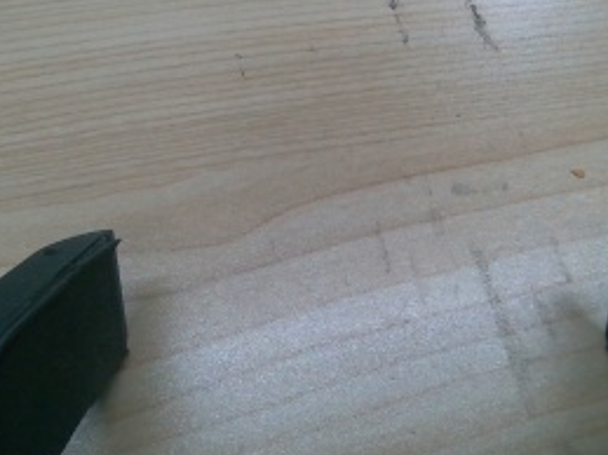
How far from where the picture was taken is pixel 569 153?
4.52 inches

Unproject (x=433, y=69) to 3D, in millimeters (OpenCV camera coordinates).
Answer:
(32, -40, 127)

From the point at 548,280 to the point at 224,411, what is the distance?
0.224 feet

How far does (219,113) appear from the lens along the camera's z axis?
0.122 m

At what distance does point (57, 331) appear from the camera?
0.222ft

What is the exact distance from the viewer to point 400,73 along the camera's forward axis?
0.126 meters

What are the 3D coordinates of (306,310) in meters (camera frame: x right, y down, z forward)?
(0.000, 0.016, 0.100)

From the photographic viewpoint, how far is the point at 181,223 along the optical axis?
0.358ft

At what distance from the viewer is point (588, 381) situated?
0.305ft

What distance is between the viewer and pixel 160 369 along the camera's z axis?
96mm

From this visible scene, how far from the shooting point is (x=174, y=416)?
0.092 meters

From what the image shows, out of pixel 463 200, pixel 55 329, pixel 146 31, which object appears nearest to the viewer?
pixel 55 329

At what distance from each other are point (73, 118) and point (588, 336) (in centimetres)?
12.2

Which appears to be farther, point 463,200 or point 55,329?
point 463,200

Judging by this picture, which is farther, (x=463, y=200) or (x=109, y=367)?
(x=463, y=200)

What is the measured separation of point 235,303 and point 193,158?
0.036m

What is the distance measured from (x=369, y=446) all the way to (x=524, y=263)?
0.048 metres

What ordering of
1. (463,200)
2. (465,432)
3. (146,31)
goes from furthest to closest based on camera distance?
(146,31)
(463,200)
(465,432)

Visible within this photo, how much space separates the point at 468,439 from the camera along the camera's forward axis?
0.293ft

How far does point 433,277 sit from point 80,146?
0.085 metres

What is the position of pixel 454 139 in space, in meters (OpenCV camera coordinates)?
(0.035, -0.020, 0.117)

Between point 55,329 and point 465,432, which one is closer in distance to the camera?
point 55,329

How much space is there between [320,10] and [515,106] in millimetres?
57
